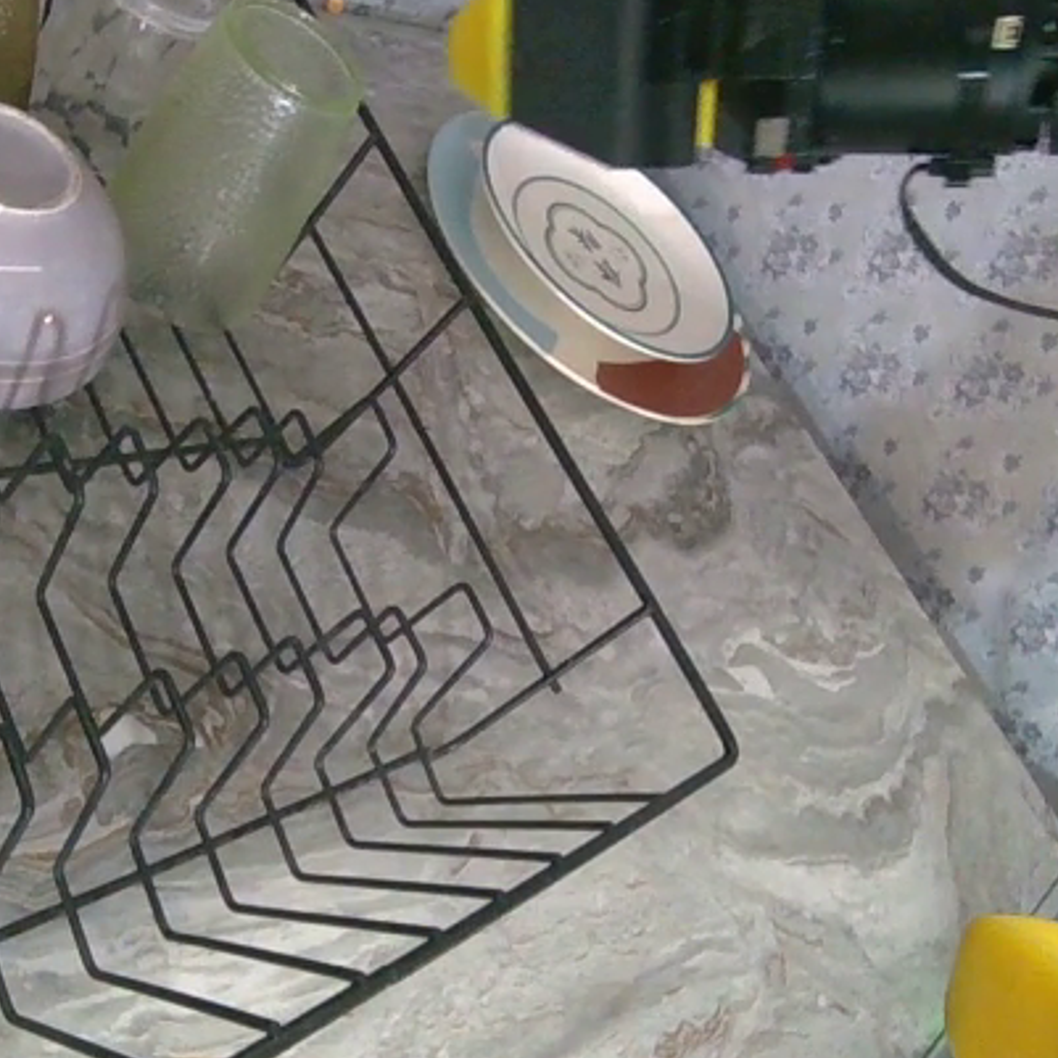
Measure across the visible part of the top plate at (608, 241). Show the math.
Real size: about 20.4 cm
Edges: (494, 127), (716, 349)
Apparent size = sqrt((716 - 494)^2 + (349 - 127)^2) = 314 px
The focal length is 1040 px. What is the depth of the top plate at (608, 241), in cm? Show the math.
Depth = focal length * real size / apparent size = 1040 * 20.4 / 314 = 67.6 cm
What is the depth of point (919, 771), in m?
0.631
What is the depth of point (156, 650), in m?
0.391
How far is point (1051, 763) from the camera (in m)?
0.764
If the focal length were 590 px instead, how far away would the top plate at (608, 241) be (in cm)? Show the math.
Depth = focal length * real size / apparent size = 590 * 20.4 / 314 = 38.3 cm
